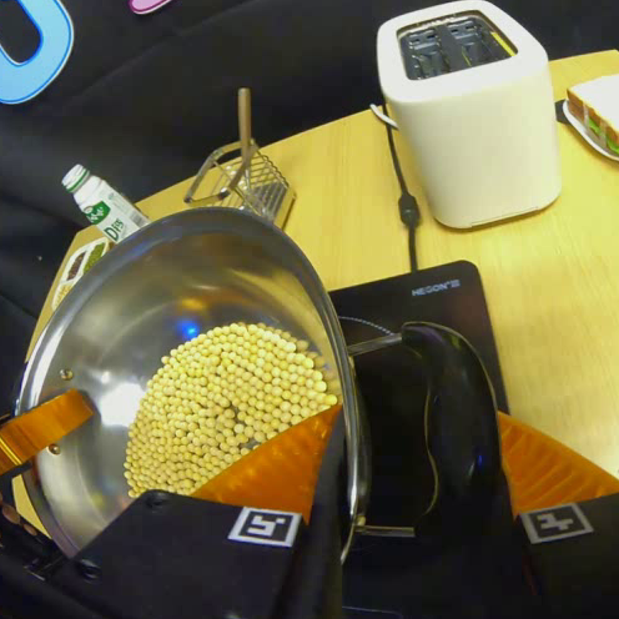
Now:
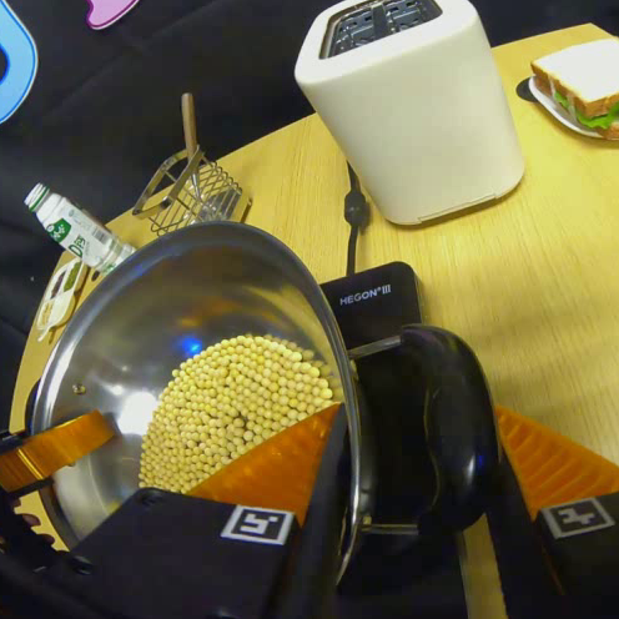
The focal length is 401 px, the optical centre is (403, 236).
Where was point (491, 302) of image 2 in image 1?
[533, 300]
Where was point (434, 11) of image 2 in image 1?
[494, 37]
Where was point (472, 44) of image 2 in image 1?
[540, 79]
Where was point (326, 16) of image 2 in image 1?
[390, 30]
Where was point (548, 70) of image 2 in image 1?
[583, 98]
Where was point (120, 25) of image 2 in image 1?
[163, 12]
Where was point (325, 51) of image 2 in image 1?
[402, 69]
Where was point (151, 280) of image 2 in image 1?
moved
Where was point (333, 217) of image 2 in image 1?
[382, 216]
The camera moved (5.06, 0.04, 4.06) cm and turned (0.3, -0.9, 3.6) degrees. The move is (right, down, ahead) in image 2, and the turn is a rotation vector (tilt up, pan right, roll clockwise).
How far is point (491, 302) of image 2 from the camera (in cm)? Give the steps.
Match in image 1: (533, 300)
Lens distortion: too large to triangulate
Depth by eye ≈ 25.3 cm
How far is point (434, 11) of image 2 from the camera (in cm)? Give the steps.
Match in image 1: (494, 37)
Lens distortion: too large to triangulate
Depth by eye ≈ 23.8 cm
